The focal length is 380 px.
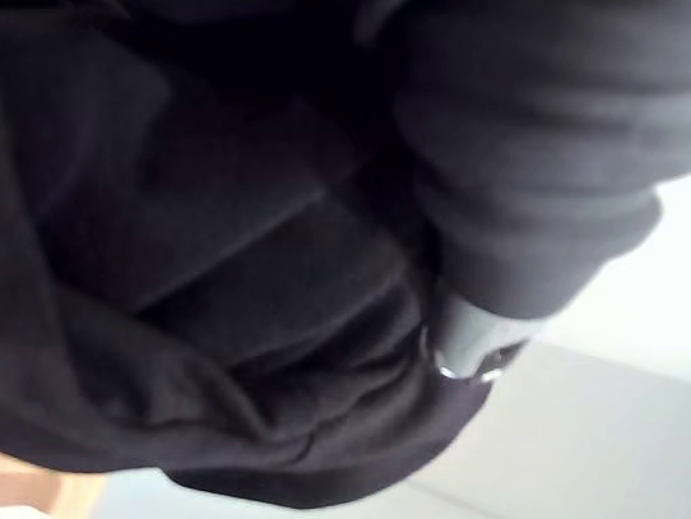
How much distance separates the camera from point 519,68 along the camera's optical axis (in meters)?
0.052

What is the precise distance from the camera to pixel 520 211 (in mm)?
61

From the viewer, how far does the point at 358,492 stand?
108 mm

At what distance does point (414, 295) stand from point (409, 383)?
0.024 m

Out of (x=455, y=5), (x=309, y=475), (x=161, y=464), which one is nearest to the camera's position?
(x=455, y=5)

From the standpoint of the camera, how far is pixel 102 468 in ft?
0.250

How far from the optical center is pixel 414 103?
6.2cm

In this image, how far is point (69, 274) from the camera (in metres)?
0.076

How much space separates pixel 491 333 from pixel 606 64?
0.168 feet

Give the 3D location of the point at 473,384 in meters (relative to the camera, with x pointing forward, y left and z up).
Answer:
(0.091, -0.031, -0.030)

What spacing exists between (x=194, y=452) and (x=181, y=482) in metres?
0.034

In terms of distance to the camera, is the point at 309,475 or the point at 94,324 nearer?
the point at 94,324

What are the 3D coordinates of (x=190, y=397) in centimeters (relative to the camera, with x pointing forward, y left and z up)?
(7.1, 2.8, -2.5)

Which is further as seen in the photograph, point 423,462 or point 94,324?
point 423,462

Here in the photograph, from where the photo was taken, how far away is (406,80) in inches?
2.49

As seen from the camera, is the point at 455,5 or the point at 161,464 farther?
the point at 161,464

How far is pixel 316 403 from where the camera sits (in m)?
0.078

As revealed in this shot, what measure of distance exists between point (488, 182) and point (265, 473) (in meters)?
0.092

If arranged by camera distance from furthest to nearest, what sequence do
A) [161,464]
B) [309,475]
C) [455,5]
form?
[309,475] > [161,464] > [455,5]

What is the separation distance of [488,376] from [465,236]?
4.2 centimetres

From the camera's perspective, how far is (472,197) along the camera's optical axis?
6.4cm

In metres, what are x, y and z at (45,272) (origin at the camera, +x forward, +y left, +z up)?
(0.064, 0.049, -0.002)
